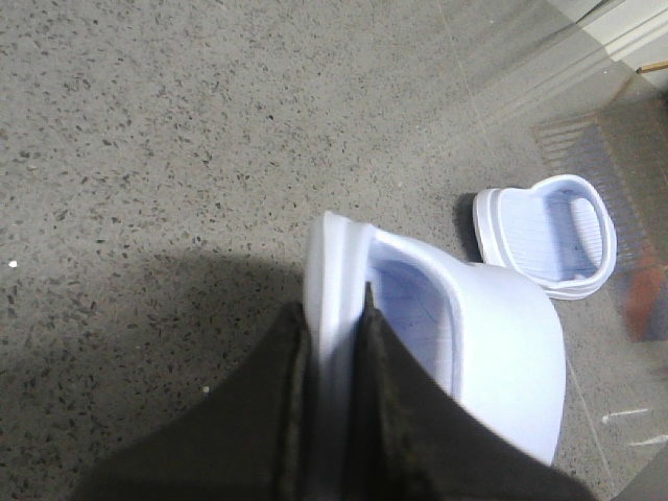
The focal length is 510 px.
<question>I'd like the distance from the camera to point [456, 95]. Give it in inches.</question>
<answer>19 in</answer>
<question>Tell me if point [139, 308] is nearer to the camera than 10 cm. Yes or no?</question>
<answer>no</answer>
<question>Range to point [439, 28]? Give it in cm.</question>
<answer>51 cm</answer>
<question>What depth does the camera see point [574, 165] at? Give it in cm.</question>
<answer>62 cm</answer>
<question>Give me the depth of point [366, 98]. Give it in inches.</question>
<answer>14 in</answer>
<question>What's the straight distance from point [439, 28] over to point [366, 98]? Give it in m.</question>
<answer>0.19 m</answer>
